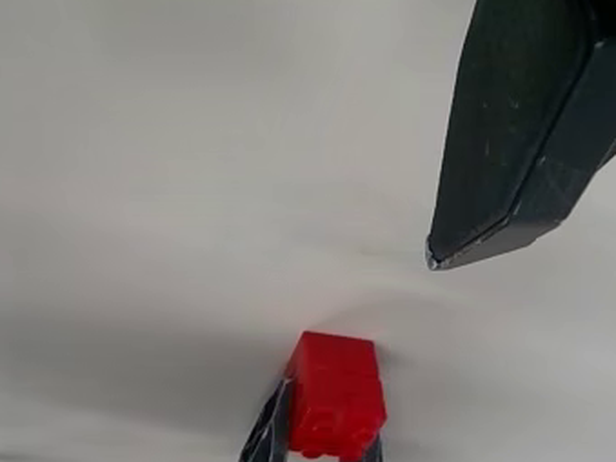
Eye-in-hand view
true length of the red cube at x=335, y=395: 5.0 cm.
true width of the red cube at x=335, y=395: 3.5 cm.
